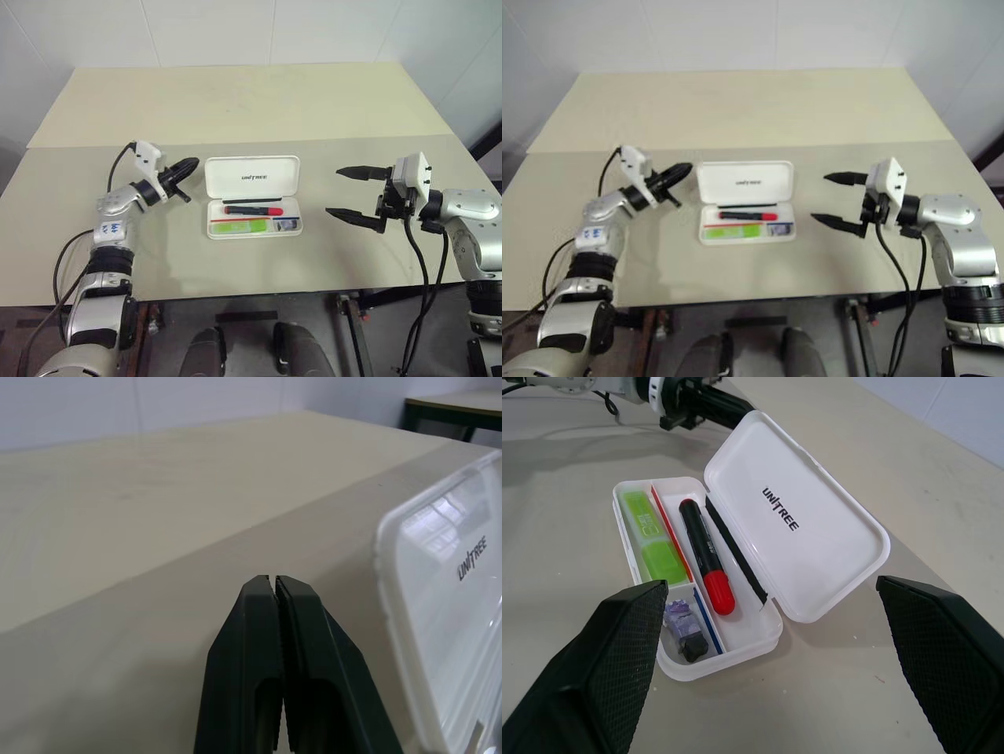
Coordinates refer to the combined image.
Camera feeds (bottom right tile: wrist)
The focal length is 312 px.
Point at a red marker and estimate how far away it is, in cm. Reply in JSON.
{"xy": [708, 560], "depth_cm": 26.1}
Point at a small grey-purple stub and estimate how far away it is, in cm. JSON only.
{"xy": [683, 632], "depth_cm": 21.4}
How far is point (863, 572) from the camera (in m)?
0.207
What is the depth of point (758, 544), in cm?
28.5
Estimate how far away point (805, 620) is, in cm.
23.5
